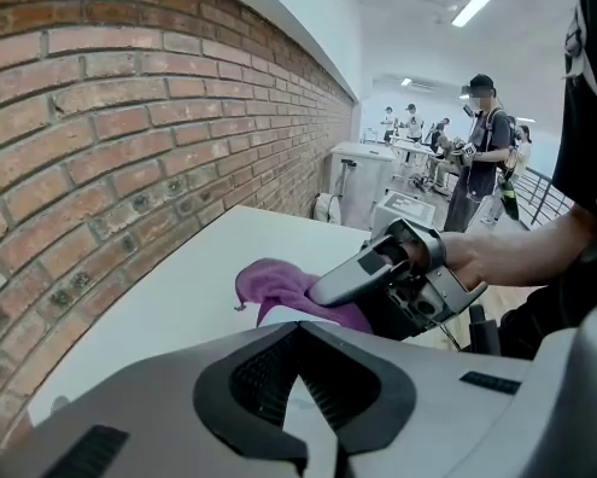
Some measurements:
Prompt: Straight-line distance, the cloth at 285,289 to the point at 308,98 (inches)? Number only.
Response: 51.6

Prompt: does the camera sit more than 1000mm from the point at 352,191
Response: Yes

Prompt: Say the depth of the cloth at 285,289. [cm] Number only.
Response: 15.6

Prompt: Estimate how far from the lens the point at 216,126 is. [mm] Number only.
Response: 456

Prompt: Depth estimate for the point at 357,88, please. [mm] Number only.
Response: 2032

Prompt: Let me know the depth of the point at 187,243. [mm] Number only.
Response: 457

